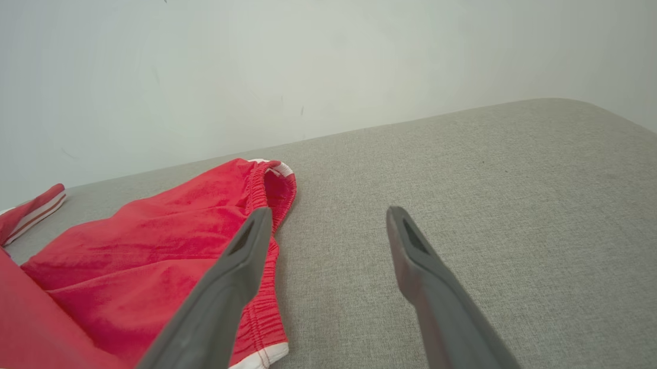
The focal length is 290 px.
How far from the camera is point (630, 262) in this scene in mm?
170

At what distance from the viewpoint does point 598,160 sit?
25.9cm

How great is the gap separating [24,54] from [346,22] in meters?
0.62

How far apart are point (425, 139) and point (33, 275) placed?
1.293ft

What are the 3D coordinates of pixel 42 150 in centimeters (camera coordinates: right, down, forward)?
(-64.8, -7.7, 64.9)

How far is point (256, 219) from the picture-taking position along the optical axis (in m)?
0.10

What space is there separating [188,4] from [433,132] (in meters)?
0.46

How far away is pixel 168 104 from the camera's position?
0.58 m

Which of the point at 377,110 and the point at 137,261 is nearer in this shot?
the point at 137,261

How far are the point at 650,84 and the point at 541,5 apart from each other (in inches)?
11.47

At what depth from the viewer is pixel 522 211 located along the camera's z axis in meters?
0.22

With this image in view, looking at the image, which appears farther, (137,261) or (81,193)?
(81,193)

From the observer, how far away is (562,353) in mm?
143

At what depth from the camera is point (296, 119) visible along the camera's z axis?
59.2 centimetres

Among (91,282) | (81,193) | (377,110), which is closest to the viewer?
(91,282)

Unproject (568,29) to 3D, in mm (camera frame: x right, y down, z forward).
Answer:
(421, -273, 475)

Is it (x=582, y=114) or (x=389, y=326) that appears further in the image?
(x=582, y=114)

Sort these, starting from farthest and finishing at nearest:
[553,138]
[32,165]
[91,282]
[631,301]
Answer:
[32,165], [553,138], [91,282], [631,301]

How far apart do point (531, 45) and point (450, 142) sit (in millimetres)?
340

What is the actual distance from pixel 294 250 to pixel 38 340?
0.17 m

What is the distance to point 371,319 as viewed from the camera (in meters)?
0.18

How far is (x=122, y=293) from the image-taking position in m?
0.20

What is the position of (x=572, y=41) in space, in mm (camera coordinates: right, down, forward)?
(436, -256, 485)
